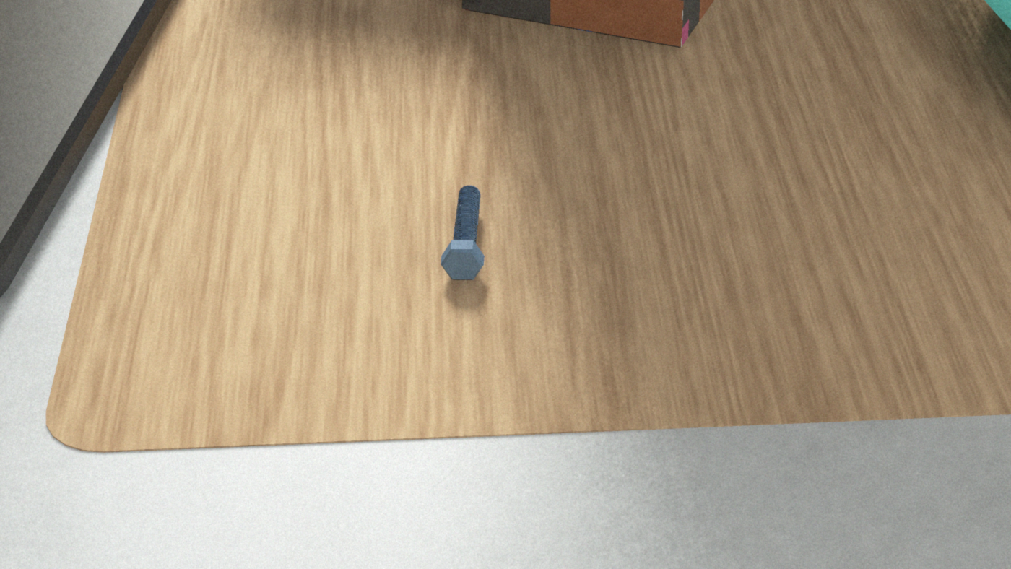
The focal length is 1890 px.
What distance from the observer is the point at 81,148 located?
0.432 m

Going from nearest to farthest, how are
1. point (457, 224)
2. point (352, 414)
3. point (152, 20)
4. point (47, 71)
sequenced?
point (352, 414) → point (457, 224) → point (47, 71) → point (152, 20)

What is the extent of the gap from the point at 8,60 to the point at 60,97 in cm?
2.5

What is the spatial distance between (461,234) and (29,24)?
14.2 cm

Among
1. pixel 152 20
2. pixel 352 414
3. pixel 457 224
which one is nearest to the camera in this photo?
pixel 352 414

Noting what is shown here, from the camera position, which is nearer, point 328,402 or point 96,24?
point 328,402

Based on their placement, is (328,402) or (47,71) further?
(47,71)

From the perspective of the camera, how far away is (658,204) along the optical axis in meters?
0.417

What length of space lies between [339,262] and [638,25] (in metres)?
0.119

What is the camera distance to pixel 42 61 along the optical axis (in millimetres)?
454

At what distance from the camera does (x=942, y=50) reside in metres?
0.473

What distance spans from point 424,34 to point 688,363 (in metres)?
0.151

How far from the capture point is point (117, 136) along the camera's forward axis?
1.458 ft

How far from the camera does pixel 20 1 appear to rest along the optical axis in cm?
48.0

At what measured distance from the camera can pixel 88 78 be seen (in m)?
0.447

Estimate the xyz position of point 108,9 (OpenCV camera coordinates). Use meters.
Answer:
(-0.100, -0.070, 0.476)

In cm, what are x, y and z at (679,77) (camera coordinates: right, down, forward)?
(4.3, -5.1, 46.4)

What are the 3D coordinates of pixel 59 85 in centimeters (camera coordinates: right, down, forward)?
(-10.5, -4.7, 44.4)

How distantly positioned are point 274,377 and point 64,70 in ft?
0.405

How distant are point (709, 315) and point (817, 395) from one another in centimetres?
3.2

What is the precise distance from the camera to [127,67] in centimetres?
46.3

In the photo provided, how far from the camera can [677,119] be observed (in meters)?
0.447
